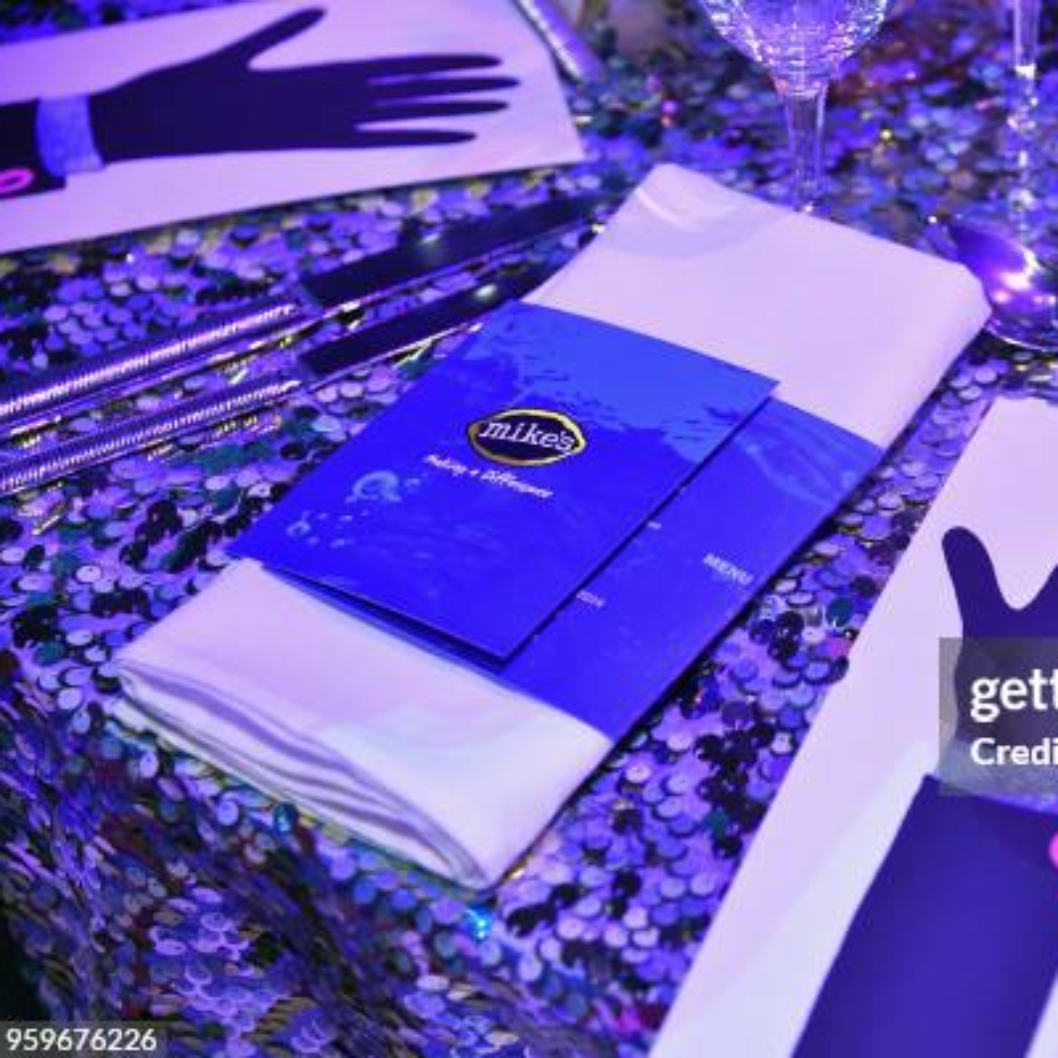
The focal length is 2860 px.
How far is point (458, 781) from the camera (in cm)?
68.1
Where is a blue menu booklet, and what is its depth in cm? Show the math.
Location: (564, 509)
Opposite edges: (236, 551), (876, 461)
Apparent size = sqrt((876 - 236)^2 + (551 - 461)^2) = 646 px
Actual size ≈ 16.8 cm
Distance from the camera = focal length * actual size / apparent size = 2860 * 16.8 / 646 = 74.4 cm
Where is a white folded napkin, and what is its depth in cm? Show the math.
Location: (450, 715)
Opposite edges: (268, 786), (871, 239)
Apparent size = sqrt((871 - 268)^2 + (786 - 239)^2) = 814 px
Actual size ≈ 20.5 cm
Distance from the camera = focal length * actual size / apparent size = 2860 * 20.5 / 814 = 72.0 cm
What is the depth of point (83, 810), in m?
0.755
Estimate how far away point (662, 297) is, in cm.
80.7
